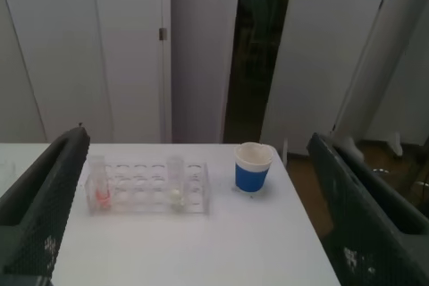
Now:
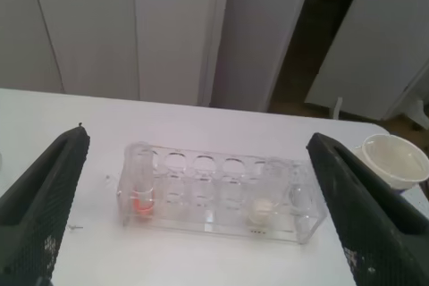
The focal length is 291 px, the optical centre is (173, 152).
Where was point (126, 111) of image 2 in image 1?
[95, 150]
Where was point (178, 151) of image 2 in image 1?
[123, 164]
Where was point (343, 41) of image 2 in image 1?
[276, 96]
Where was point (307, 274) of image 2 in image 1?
[208, 230]
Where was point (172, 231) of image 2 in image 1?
[123, 215]
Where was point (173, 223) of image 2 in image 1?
[124, 210]
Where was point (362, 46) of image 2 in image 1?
[291, 99]
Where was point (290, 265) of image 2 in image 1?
[197, 226]
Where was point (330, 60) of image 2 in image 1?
[269, 112]
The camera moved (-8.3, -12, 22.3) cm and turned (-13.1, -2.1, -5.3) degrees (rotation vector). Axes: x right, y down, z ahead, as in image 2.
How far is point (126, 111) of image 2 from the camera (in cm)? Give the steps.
In image 1: (95, 150)
Lens distortion: small
With the camera's turn undone = (95, 150) rotated by (13.1, 2.1, 5.3) degrees = (108, 76)
Parallax in y = 76 − 111 = -35 px
Pixels from centre = 76 − 152 = -76 px
Depth = (focal length × move down − pixels from centre × move ahead) / parallax = (291 × (-12) − (-76) × 22.3) / (-35) = (-3492 − (-1694.8)) / (-35) = -1797.2 / (-35) = 51.3 cm
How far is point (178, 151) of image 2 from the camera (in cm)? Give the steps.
In image 1: (123, 164)
Lens distortion: small
With the camera's turn undone = (123, 164) rotated by (13.1, 2.1, 5.3) degrees = (135, 93)
Parallax in y = 93 − 151 = -58 px
Pixels from centre = 93 − 152 = -59 px
Depth = (focal length × move down − pixels from centre × move ahead) / parallax = (291 × (-12) − (-59) × 22.3) / (-58) = (-3492 − (-1315.7)) / (-58) = -2176.3 / (-58) = 37.5 cm
